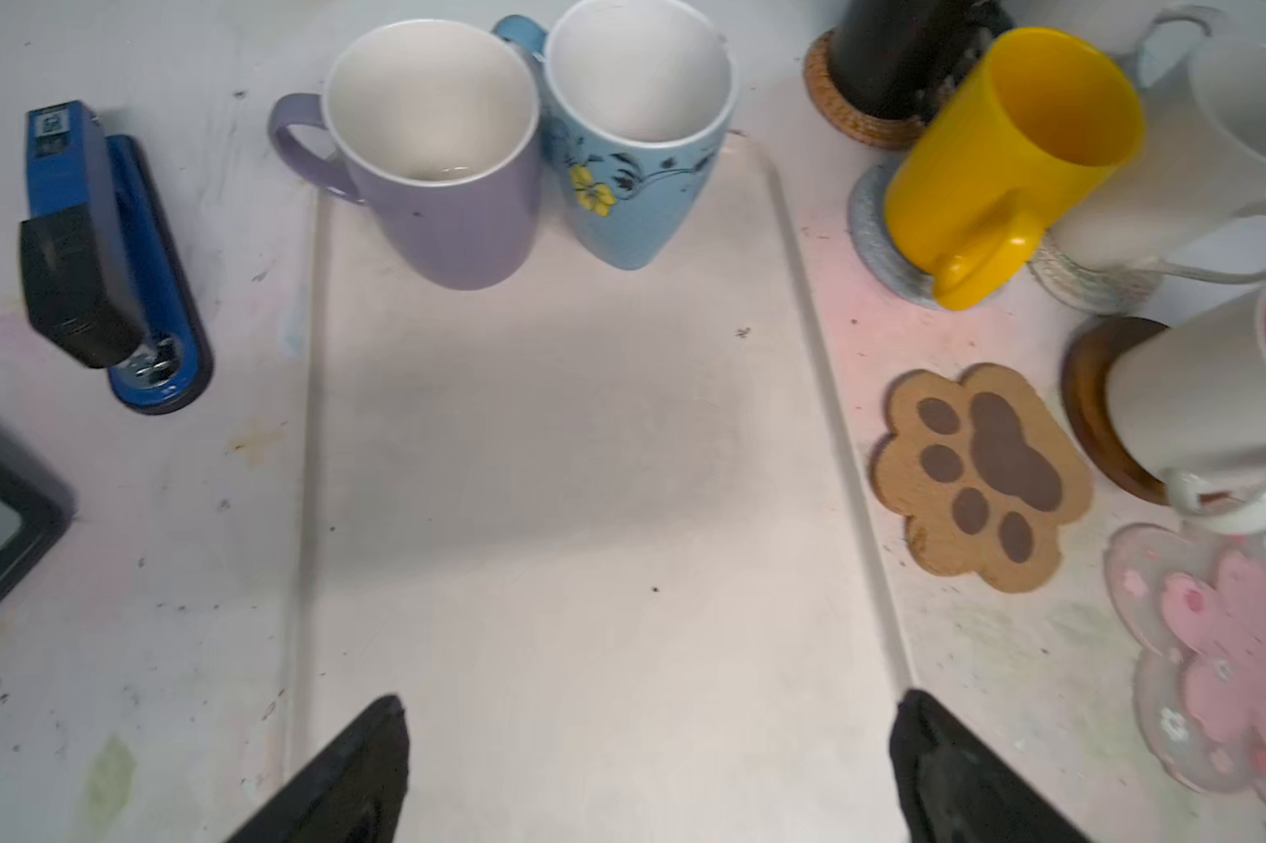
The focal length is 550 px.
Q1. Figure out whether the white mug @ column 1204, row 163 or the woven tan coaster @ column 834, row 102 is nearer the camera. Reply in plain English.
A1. The white mug sits closer.

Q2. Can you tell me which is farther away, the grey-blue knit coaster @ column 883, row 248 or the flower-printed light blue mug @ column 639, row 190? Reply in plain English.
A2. That's the grey-blue knit coaster.

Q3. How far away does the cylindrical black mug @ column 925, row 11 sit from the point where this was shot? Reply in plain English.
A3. Its depth is about 31.4 centimeters.

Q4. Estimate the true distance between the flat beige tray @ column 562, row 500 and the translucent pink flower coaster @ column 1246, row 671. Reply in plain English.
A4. 37.2 centimeters

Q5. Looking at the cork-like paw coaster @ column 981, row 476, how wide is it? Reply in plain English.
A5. 12.4 centimeters, roughly.

